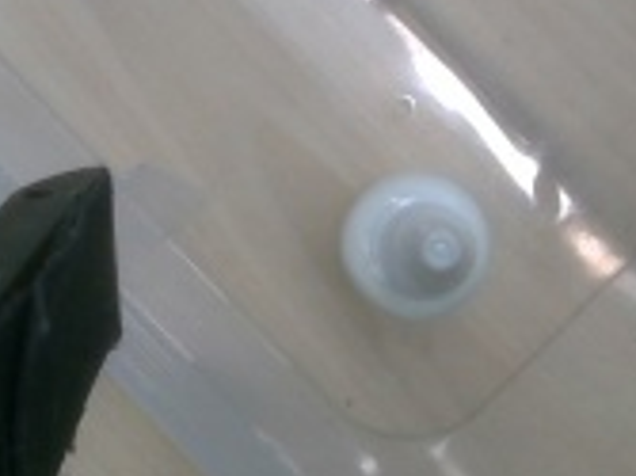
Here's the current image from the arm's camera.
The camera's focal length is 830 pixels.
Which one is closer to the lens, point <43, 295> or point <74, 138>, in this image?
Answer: point <43, 295>
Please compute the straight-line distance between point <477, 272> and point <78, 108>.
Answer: around 11.7 cm
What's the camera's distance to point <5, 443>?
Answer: around 7.2 cm
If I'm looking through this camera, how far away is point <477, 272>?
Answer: around 22.6 cm
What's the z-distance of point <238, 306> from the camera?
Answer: around 22.5 cm
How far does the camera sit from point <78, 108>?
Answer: around 22.3 cm
